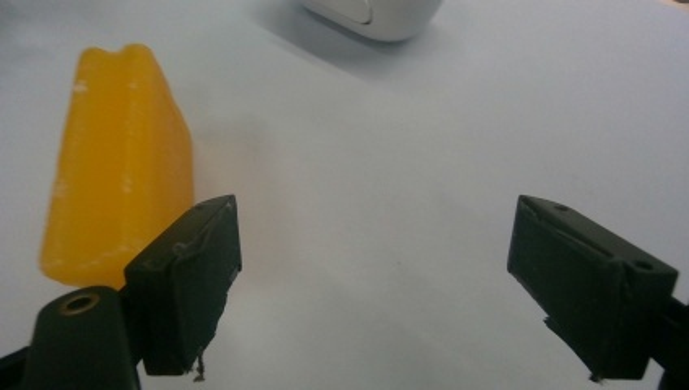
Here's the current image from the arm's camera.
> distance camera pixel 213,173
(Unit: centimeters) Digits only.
20.2
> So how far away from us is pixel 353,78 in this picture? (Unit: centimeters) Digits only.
24.7
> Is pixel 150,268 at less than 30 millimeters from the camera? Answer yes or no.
no
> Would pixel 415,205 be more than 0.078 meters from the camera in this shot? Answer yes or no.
yes
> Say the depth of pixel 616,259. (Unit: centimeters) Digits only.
6.5
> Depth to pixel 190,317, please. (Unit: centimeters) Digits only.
6.9
